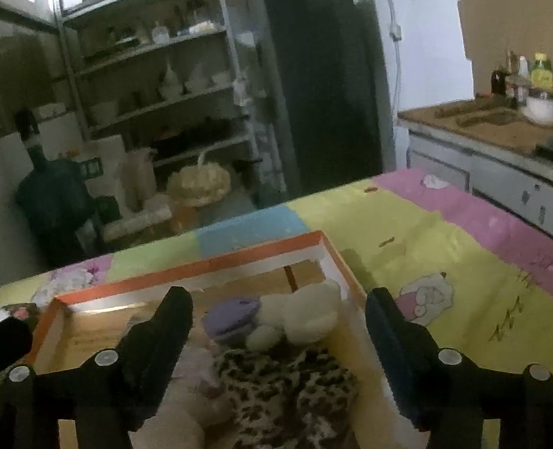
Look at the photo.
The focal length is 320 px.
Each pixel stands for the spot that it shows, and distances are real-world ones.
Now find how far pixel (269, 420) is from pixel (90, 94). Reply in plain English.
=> Just about 224.4 centimetres.
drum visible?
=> No.
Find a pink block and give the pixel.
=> I don't see a pink block.
